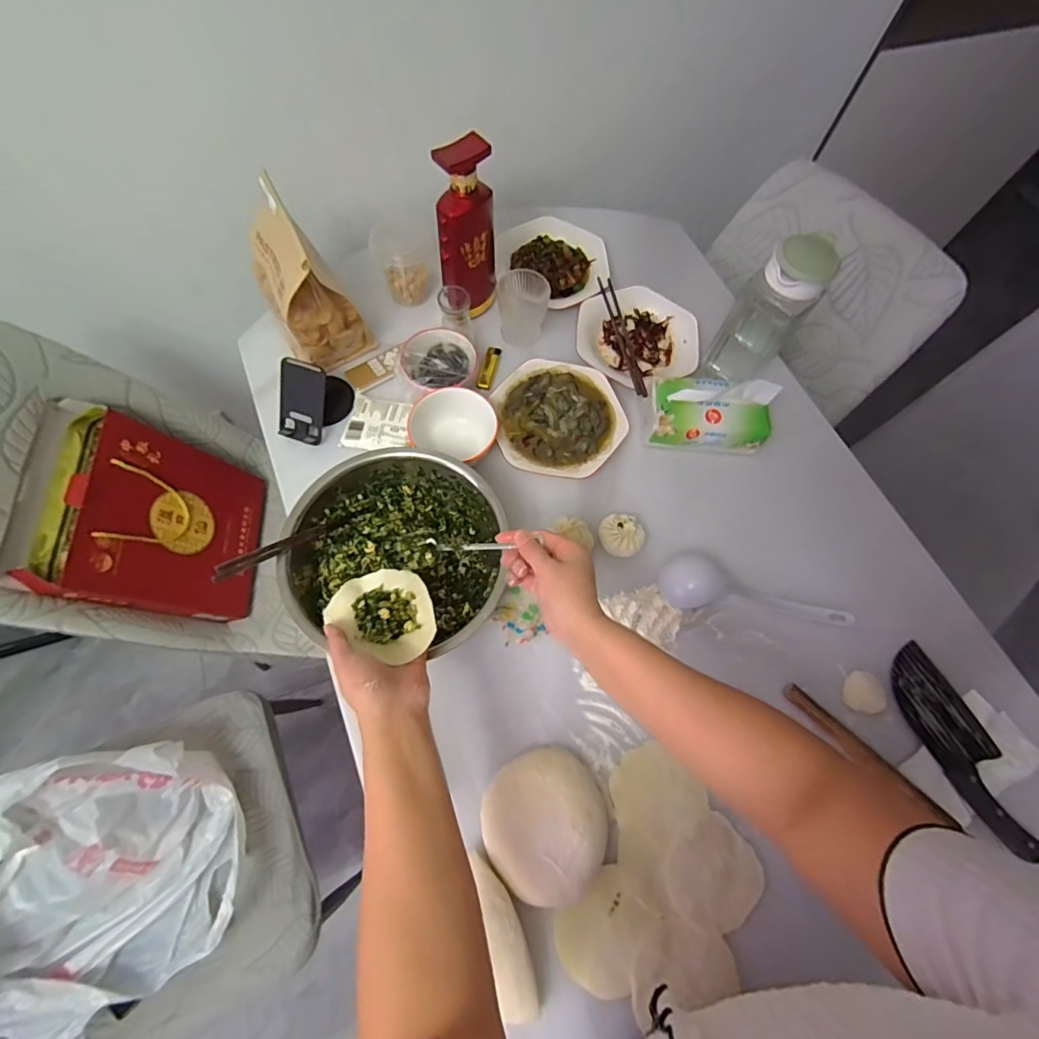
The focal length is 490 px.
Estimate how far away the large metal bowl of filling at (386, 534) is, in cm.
62.0
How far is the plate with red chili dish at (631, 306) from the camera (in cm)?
81.2
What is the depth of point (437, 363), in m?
0.724
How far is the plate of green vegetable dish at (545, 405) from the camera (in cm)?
74.5
